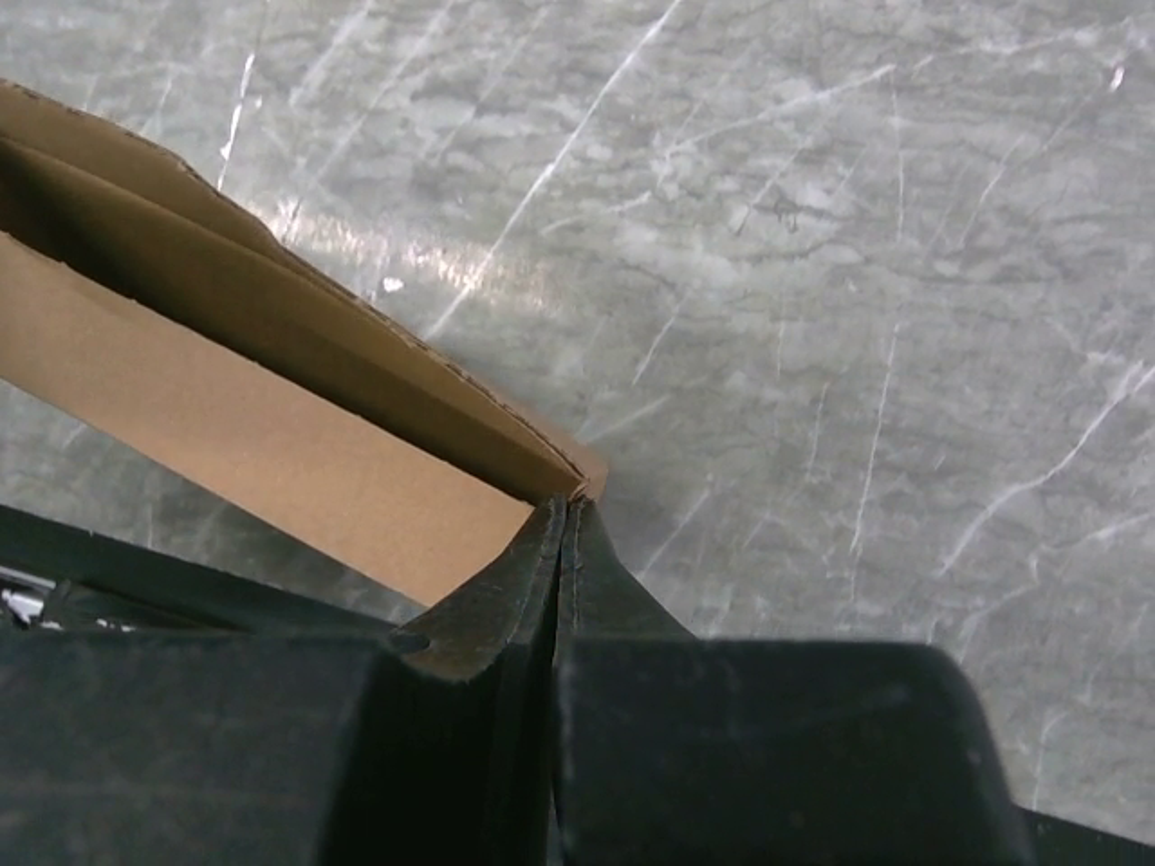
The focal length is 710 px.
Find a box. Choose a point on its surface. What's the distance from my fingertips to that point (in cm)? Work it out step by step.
Where the fingertips would meet: pixel (565, 517), depth ≈ 14.9 cm
Box: pixel (230, 316), depth ≈ 19.0 cm
Ahead = object depth - fingertip depth = 19.0 - 14.9 = 4.1 cm
Right of the fingertips ≈ -9.2 cm
Down from the fingertips ≈ -4.9 cm
Distance = √(ahead² + right² + down²) = √(4.1² + (-9.2)² + (-4.9)²) = 11.2 cm
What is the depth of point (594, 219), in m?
0.282
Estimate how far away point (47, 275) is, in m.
0.174
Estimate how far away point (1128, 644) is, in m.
0.266
